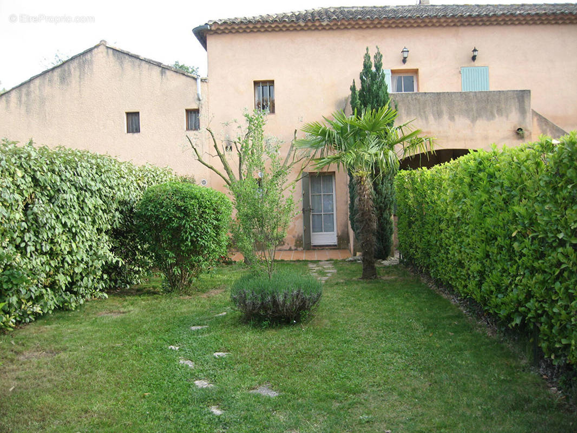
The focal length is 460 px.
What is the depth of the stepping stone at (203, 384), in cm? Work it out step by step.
Edges: (194, 384), (212, 384)
Actual size: about 16.0 cm
Size in pixels = 212 - 194 = 18 px
Depth = focal length * actual size / size in pixels = 460 * 16.0 / 18 = 408.9 cm
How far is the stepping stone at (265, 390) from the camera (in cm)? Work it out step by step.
Edges: (251, 389), (277, 395)
Actual size: about 22.4 cm
Size in pixels = sqrt((277 - 251)^2 + (395 - 389)^2) = 27 px
Depth = focal length * actual size / size in pixels = 460 * 22.4 / 27 = 381.6 cm
